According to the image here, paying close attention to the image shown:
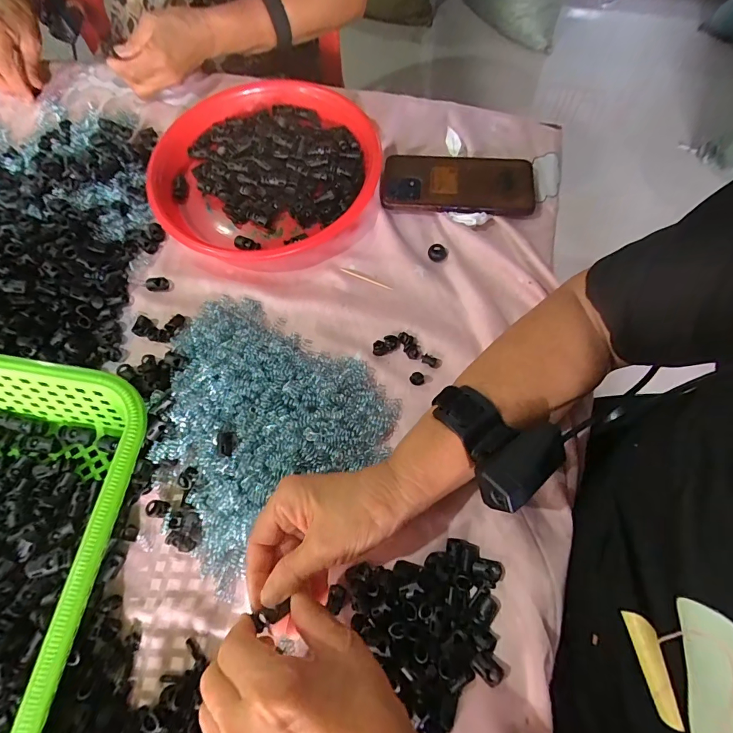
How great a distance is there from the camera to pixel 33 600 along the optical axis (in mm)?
285

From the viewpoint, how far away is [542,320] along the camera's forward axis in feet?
1.059

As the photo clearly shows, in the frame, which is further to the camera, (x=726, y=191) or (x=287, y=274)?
(x=287, y=274)

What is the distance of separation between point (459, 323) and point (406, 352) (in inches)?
2.33

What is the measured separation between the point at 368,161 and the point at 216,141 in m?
0.189

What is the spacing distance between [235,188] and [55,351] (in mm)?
245

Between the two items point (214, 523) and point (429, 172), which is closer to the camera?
point (214, 523)

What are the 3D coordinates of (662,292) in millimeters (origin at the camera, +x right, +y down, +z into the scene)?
(202, -50, 273)

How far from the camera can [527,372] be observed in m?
0.307

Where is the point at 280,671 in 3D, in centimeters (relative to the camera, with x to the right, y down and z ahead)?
(-4.4, 15.7, 20.6)

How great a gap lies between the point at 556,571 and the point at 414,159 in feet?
1.411

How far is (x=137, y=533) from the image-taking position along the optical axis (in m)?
0.338

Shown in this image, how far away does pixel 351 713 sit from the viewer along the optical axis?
20.3 cm

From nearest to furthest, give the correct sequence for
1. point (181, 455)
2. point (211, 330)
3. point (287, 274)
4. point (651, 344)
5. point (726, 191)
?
1. point (726, 191)
2. point (651, 344)
3. point (181, 455)
4. point (211, 330)
5. point (287, 274)

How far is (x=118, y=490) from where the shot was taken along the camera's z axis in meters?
0.293

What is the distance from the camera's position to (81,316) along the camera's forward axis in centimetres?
39.9

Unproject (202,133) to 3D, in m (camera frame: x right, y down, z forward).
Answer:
(-0.204, -0.289, 0.497)

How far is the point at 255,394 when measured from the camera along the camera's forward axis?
0.351 meters

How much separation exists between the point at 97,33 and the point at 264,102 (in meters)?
0.463

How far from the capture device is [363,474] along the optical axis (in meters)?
0.283

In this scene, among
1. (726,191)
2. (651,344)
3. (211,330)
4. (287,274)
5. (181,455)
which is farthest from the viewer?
(287,274)

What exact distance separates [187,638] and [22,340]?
30.3 cm
